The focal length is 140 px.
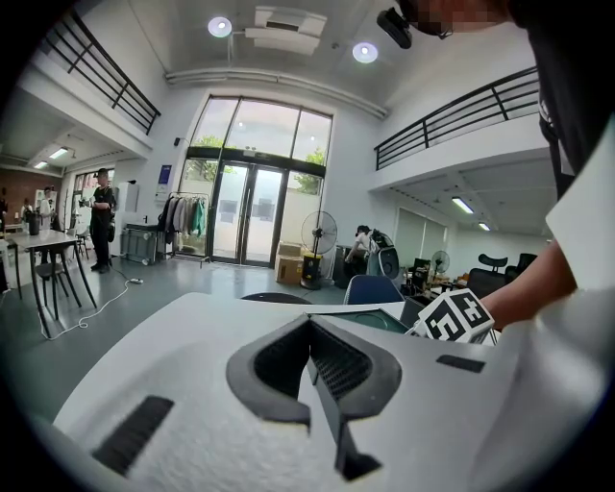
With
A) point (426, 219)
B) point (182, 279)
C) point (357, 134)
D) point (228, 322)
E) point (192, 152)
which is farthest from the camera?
point (426, 219)

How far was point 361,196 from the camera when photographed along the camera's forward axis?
145.14 inches

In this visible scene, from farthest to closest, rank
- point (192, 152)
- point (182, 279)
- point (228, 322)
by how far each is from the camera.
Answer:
1. point (192, 152)
2. point (182, 279)
3. point (228, 322)

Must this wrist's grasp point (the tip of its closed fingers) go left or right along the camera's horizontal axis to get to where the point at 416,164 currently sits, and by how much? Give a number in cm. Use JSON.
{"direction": "right", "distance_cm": 205.2}

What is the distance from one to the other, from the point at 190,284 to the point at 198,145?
11.081 feet

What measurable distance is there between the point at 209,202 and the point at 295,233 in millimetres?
2223

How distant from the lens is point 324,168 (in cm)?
356.1

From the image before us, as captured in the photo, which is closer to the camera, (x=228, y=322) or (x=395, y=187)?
(x=228, y=322)

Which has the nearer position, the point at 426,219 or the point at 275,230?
the point at 275,230

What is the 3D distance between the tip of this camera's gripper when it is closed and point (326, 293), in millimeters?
2672

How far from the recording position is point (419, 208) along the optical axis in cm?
425.3

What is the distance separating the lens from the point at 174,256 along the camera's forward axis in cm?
280.6

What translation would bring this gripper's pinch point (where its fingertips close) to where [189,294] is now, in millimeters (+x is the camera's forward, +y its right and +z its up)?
(310, -429, -120)

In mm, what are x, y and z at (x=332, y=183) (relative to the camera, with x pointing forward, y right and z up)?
(3456, 596, 1582)

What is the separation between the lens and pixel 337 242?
144.05 inches

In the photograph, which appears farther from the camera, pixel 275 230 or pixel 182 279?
pixel 275 230

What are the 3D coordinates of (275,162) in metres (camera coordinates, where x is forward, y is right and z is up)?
(3.227, -0.803, 2.033)

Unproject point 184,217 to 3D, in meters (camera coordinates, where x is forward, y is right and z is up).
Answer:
(2.372, -2.489, 0.569)

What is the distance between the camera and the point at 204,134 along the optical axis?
8.827 feet

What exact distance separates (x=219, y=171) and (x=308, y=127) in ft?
8.670

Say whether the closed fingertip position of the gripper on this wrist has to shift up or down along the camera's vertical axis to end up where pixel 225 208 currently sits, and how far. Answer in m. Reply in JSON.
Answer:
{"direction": "up", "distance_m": 0.950}

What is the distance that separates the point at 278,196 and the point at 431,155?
331.9 cm

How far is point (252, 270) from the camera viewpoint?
3165 millimetres

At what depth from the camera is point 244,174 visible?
3120 millimetres

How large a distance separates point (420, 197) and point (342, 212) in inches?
108.71

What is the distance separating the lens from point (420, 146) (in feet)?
7.265

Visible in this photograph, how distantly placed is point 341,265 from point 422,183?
2827 mm
